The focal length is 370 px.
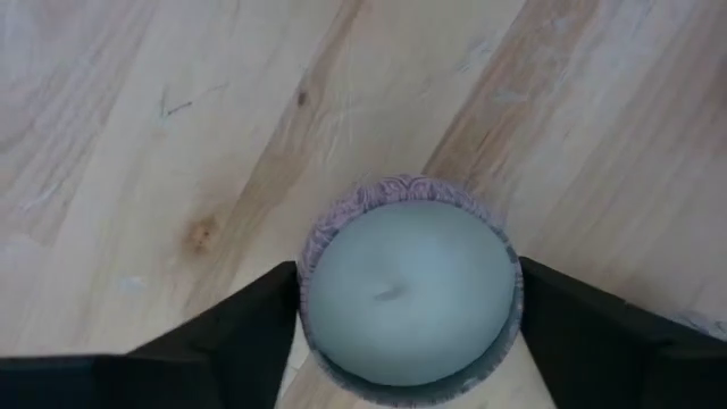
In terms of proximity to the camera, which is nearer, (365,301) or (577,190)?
(365,301)

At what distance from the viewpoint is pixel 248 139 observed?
118 millimetres

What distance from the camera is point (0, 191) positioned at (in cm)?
12.1

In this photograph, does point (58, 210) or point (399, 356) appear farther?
point (58, 210)

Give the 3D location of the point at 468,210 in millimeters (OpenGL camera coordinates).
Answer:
(26, -1, -93)

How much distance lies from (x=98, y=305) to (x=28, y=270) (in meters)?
0.025

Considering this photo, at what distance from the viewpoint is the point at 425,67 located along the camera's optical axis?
0.373ft

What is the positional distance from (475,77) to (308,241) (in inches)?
2.85

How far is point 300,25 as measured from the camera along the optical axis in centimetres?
11.0

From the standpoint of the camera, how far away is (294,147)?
0.390 ft

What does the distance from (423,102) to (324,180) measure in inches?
1.59

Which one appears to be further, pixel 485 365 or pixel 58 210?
pixel 58 210

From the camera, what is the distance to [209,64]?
0.112m

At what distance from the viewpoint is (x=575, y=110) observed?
118 mm

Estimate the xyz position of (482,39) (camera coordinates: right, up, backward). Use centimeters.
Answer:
(3.5, 5.2, -11.2)

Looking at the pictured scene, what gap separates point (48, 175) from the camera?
120 millimetres

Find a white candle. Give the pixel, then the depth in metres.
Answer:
(406, 290), 0.091 metres
